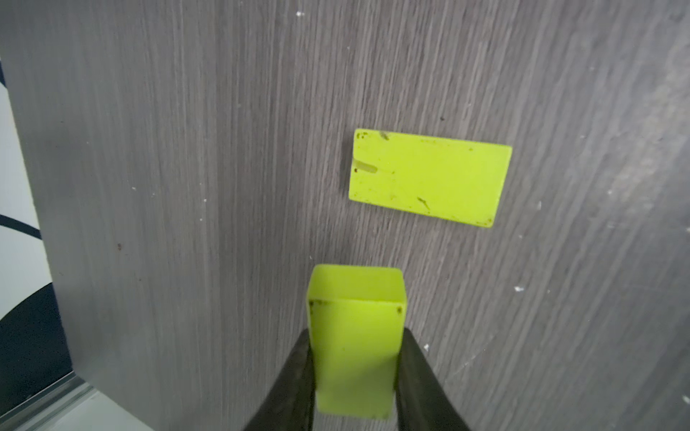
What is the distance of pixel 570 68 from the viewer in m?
0.09

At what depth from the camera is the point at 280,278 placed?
0.518 ft

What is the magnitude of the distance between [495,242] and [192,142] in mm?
183

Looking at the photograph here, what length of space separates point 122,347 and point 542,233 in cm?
39.3

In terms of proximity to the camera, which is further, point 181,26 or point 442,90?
point 181,26

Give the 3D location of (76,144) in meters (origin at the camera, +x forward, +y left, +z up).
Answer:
(0.204, 0.235, 0.050)

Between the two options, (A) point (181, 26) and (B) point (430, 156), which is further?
(A) point (181, 26)

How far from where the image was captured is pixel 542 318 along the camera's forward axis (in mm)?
109

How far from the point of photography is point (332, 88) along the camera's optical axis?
11.7 centimetres

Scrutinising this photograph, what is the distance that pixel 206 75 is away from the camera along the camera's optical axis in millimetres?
140

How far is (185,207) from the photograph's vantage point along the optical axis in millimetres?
174

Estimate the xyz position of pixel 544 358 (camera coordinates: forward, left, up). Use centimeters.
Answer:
(11.3, -9.0, -6.7)

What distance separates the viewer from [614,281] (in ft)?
0.32

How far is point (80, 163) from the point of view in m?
0.21

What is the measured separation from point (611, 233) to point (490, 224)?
47 millimetres

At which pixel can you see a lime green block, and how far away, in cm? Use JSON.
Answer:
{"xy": [355, 329], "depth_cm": 7.4}

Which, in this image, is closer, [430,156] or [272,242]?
[430,156]

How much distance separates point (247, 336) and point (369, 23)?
0.670 feet
